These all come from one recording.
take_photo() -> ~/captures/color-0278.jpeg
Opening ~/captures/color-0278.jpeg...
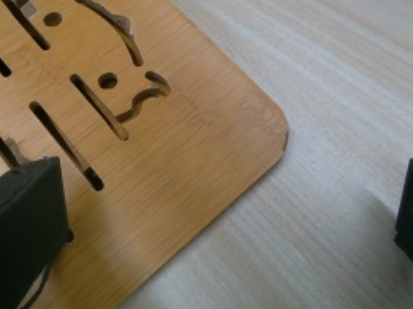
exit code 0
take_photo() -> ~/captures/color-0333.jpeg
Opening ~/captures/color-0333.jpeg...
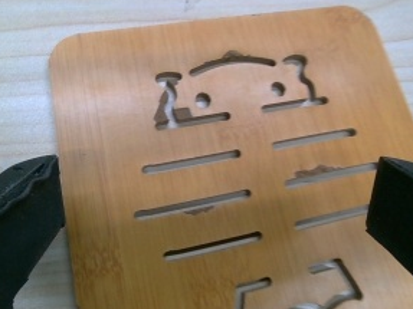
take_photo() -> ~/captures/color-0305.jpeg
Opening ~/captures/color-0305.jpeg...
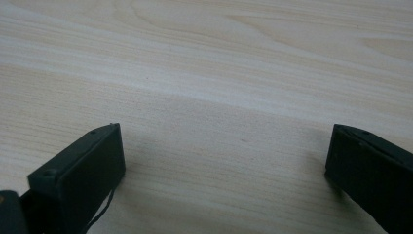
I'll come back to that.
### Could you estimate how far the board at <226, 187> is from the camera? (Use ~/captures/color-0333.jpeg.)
102 mm

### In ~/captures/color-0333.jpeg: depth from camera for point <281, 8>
143 mm

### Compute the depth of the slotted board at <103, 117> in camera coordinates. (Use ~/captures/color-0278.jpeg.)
108 mm

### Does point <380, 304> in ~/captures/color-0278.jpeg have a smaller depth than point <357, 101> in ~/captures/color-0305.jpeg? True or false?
true

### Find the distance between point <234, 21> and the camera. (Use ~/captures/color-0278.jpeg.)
138 mm

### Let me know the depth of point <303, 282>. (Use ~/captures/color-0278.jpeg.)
95 mm

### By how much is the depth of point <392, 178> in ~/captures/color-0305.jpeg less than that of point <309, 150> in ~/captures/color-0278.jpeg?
49 mm

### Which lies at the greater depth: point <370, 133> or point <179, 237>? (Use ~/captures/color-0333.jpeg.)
point <370, 133>

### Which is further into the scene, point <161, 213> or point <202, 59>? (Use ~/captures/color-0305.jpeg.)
point <202, 59>

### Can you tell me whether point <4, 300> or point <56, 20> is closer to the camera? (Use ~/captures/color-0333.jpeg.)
point <4, 300>

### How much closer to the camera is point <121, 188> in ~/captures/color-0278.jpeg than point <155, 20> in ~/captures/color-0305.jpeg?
43 mm

